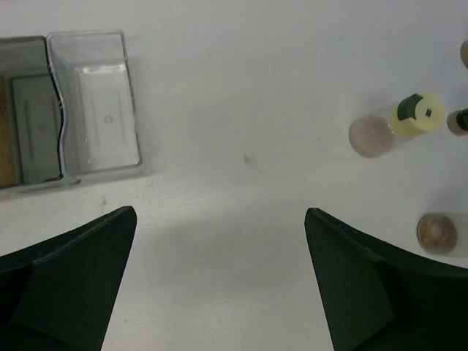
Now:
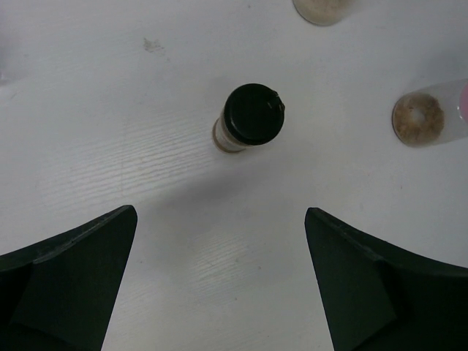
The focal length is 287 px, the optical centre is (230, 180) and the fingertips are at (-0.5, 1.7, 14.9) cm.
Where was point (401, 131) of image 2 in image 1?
[423, 242]
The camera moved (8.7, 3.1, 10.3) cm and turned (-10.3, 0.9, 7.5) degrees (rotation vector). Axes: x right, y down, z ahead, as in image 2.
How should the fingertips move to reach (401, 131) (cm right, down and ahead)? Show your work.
In image 1: (423, 242)
Lens distortion: small
With the camera's turn undone = (423, 242) rotated by (10.3, -0.9, -7.5) degrees = (417, 165)
Shift in y = 165 − 131 = 34 px
Pixels from centre = 165 − 180 = -15 px
Depth = (focal length × move down − pixels from centre × move ahead) / shift = (287 × 3.1 − (-15) × 10.3) / 34 = (889.7 − (-154.5)) / 34 = 1044.2 / 34 = 30.7 cm
Right of the camera ≈ 18.5 cm
Down from the camera ≈ -5.2 cm
From the fingertips = (right, down, depth) − fingertips = (18.5, -5.2, 30.7) − (-0.5, 1.7, 14.9) = (19.0, -6.9, 15.8) cm
Between the fingers? no
